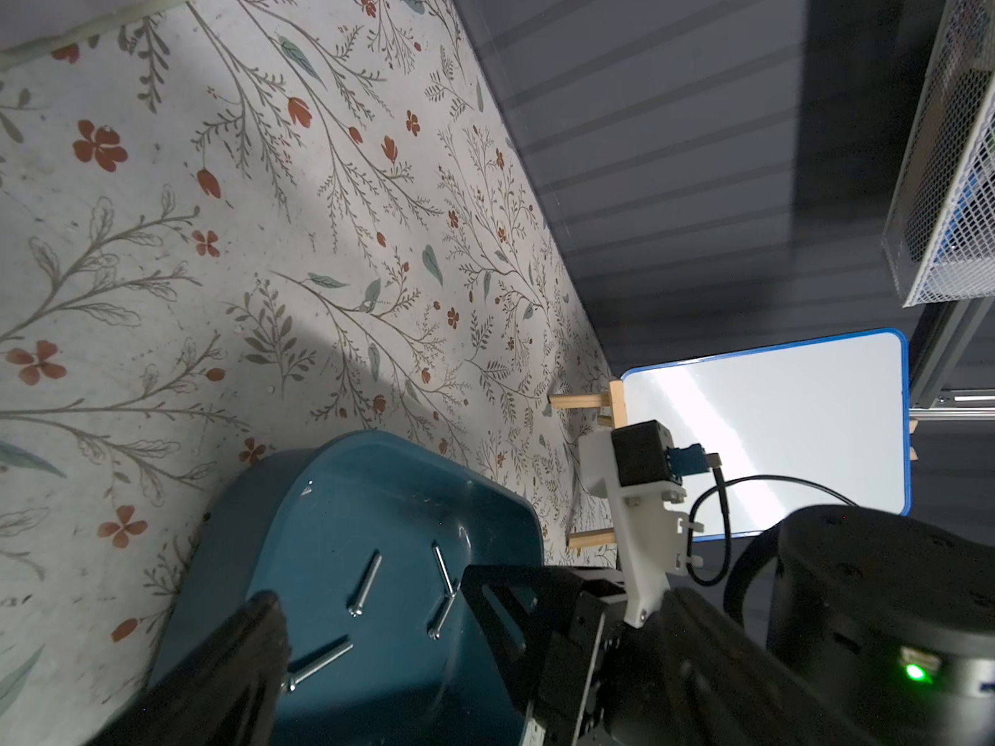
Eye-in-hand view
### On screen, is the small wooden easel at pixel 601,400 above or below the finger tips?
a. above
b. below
a

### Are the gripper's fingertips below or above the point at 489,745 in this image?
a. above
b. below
a

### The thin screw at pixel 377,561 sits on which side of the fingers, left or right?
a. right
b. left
b

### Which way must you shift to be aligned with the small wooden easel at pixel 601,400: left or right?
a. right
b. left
a

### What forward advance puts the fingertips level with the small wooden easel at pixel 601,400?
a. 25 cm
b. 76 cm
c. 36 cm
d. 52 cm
c

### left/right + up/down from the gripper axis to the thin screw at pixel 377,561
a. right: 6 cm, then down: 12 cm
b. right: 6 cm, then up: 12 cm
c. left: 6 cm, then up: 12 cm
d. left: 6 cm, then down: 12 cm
d

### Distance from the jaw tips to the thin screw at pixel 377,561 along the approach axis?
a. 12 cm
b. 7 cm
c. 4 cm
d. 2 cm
a

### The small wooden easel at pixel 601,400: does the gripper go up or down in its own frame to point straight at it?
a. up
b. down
b

